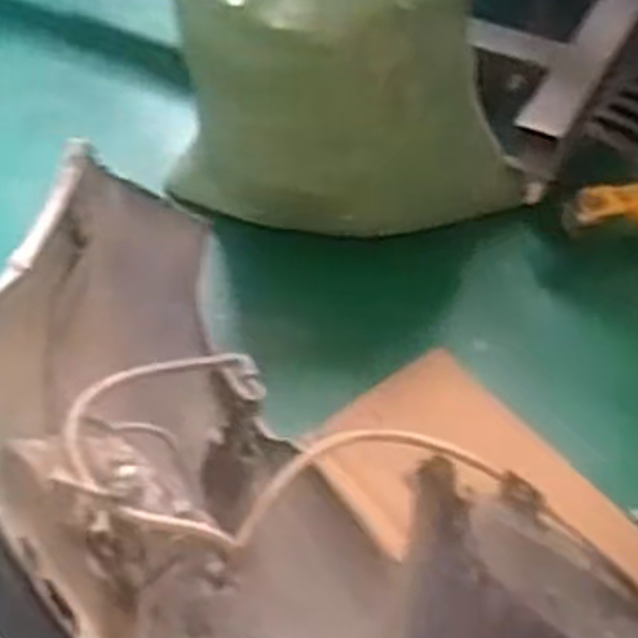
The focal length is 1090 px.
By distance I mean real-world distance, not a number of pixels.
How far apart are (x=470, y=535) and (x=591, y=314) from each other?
1.907 feet

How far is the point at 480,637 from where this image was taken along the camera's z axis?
1374 mm

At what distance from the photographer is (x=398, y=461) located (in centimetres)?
144.0

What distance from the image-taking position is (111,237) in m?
1.363

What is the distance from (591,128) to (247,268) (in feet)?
2.294

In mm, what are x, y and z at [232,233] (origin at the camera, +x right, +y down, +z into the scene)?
(-153, -150, 1908)

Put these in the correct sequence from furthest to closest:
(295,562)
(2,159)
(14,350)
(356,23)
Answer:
(2,159) → (356,23) → (295,562) → (14,350)

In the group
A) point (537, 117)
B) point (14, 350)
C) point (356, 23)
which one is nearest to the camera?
point (14, 350)

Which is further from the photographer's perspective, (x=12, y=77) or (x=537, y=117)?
(x=12, y=77)

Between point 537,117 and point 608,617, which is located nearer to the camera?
point 608,617

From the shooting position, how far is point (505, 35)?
1.989m

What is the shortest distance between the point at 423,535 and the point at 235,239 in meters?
0.697

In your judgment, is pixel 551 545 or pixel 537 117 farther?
pixel 537 117

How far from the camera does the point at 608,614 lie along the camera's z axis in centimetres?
135.9

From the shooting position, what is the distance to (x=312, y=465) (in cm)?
142.0

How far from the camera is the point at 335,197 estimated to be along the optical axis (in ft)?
5.744

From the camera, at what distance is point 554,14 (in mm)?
1994

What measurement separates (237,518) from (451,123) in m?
0.691

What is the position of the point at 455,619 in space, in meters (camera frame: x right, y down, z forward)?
(0.169, 0.372, 1.387)

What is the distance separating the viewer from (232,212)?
6.067 ft

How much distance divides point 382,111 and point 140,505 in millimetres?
706

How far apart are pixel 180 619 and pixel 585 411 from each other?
87.8 centimetres

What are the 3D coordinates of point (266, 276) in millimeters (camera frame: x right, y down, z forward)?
(-93, -77, 1928)
